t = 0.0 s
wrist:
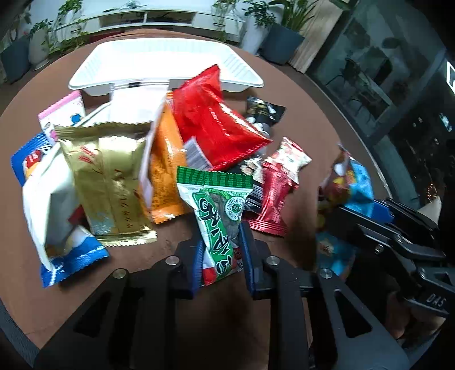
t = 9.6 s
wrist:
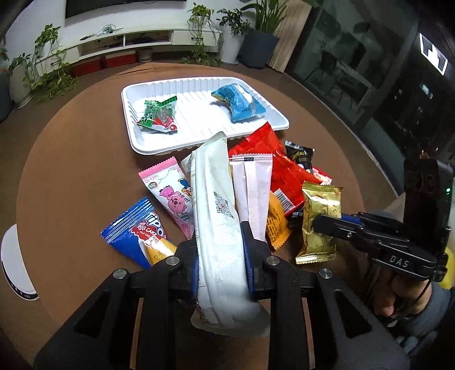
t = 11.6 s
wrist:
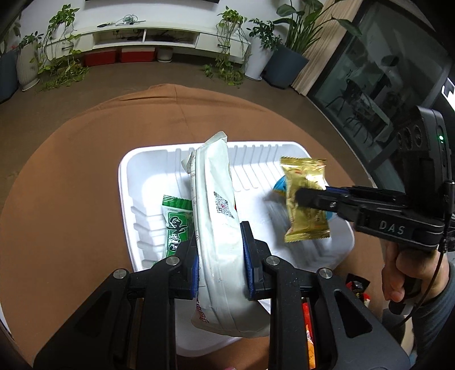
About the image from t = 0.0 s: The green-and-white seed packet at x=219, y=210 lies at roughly 0.102 metres from the camera.
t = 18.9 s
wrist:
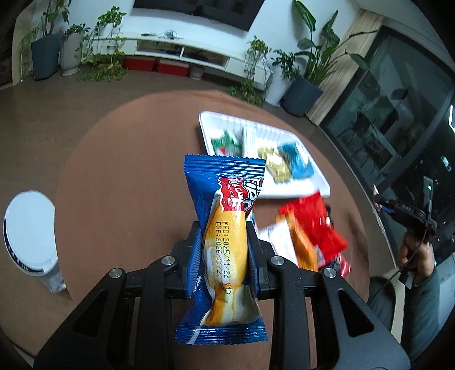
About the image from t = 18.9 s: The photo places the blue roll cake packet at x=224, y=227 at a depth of 0.098 metres.
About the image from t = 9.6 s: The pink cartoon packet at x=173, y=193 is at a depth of 0.167 metres.
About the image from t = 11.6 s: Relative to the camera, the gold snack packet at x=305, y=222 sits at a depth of 0.174 metres.
